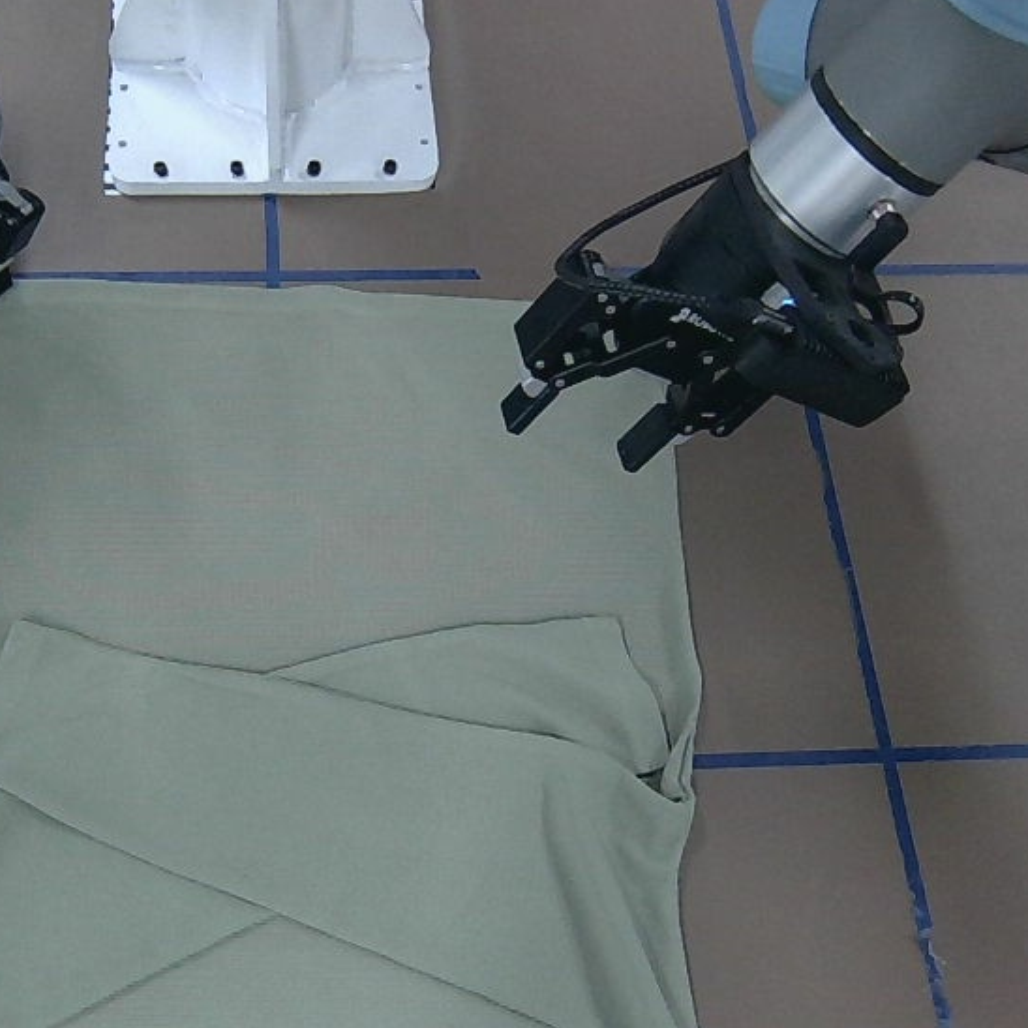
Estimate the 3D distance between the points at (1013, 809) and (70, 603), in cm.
63.8
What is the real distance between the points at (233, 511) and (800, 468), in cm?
41.5
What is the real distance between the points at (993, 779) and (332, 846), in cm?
43.6
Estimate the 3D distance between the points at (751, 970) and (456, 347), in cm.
48.5
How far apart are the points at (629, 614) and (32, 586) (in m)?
0.41
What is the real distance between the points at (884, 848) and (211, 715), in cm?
44.4
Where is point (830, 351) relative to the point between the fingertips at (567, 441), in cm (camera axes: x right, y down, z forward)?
8.5, -1.7, -16.6
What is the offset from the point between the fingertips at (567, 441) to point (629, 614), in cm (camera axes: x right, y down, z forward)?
7.0, 9.6, 17.7
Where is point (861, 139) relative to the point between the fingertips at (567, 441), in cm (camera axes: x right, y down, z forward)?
9.6, -10.4, -17.2
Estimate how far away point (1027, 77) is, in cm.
50.9
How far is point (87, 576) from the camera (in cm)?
88.3
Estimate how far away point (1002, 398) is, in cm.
98.1
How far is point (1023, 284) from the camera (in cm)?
102.5
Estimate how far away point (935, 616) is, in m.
0.90
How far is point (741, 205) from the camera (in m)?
0.58
